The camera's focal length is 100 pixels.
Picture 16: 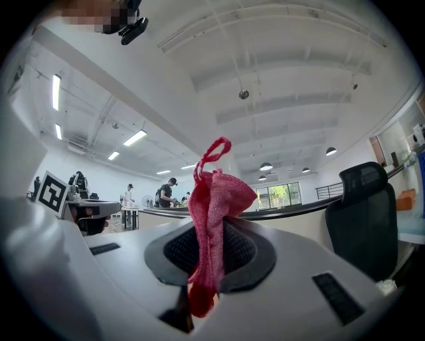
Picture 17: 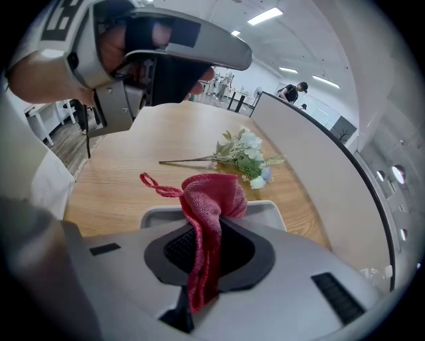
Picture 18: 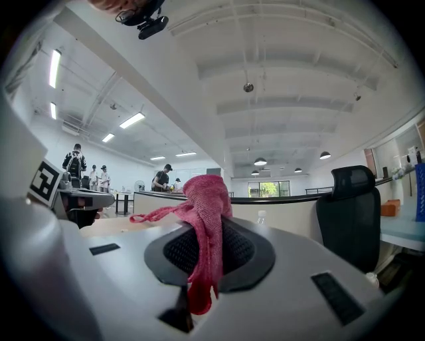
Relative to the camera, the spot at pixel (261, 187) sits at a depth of 5.64 m.
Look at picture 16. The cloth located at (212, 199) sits 0.10 m from the camera.
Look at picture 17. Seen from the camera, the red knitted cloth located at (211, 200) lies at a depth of 0.10 m.
